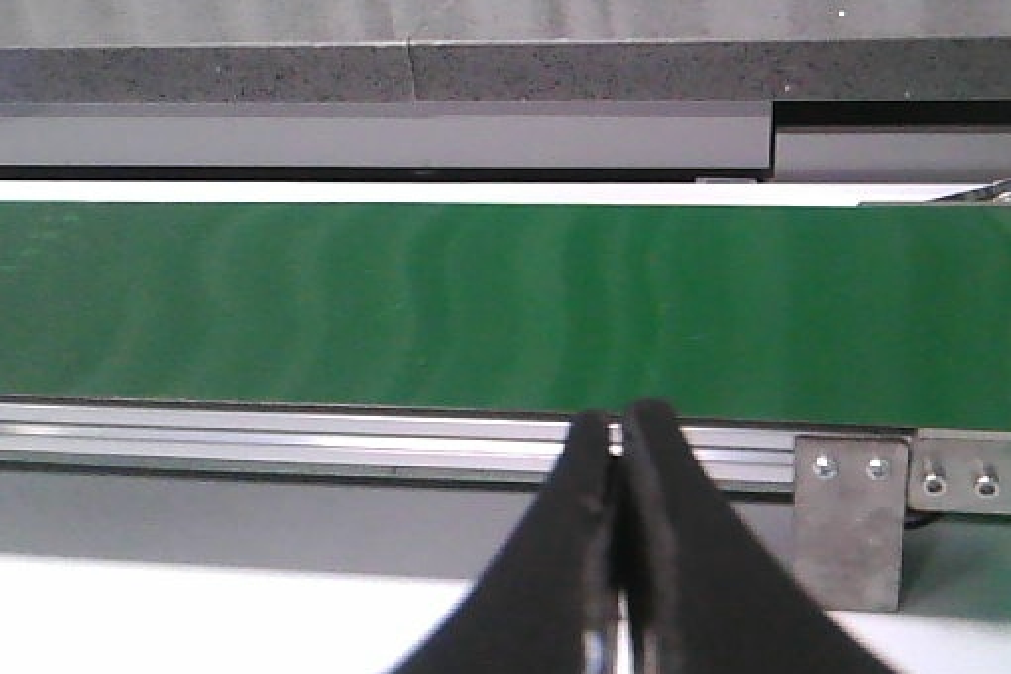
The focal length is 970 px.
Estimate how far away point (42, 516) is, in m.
0.38
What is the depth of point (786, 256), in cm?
38.7
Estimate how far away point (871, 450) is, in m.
0.29
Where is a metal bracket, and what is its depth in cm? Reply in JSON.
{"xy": [849, 476], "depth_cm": 29.6}
